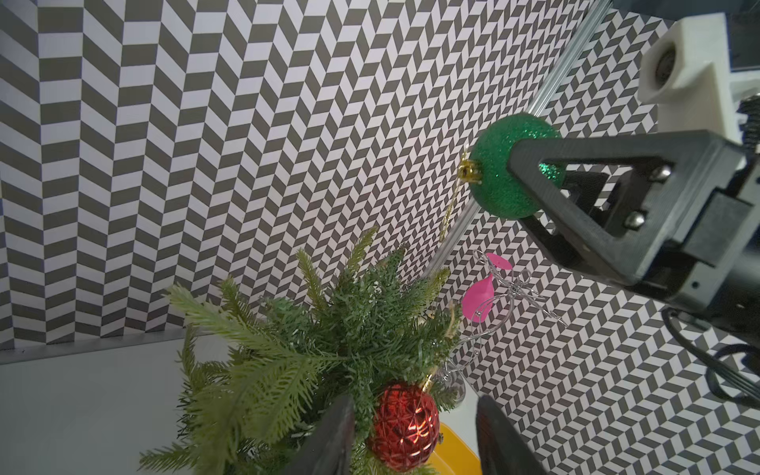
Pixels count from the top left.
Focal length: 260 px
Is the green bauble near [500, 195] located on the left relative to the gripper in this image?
no
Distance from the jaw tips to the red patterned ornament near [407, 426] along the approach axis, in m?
About 0.044 meters along the axis.
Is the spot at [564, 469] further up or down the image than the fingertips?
In the image, the spot at [564, 469] appears further down.
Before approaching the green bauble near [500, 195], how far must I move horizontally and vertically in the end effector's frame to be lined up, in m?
Shift 0.057 meters to the right and 0.047 meters up.
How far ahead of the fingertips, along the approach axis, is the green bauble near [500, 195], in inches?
I'd say 3.3 inches.
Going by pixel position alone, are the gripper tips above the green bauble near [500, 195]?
No.
